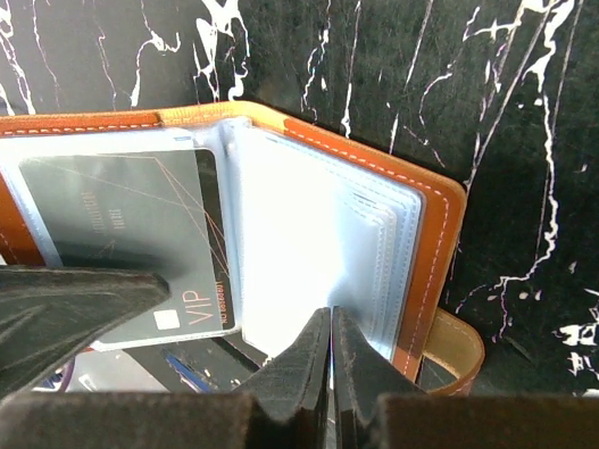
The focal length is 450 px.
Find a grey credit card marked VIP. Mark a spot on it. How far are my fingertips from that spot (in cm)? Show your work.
Where the fingertips would meet: at (331, 318), depth ≈ 14.9 cm
Grey credit card marked VIP: at (142, 209), depth ≈ 14.1 cm
Forward = object depth - fingertip depth = 14.1 - 14.9 = -0.8 cm
Right of the fingertips ≈ -6.0 cm
Down from the fingertips ≈ -3.6 cm
Straight-line distance = √(forward² + right² + down²) = √((-0.8)² + (-6.0)² + (-3.6)²) = 7.0 cm
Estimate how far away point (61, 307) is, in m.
0.139
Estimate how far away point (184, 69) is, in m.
0.150
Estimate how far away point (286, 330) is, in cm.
17.5
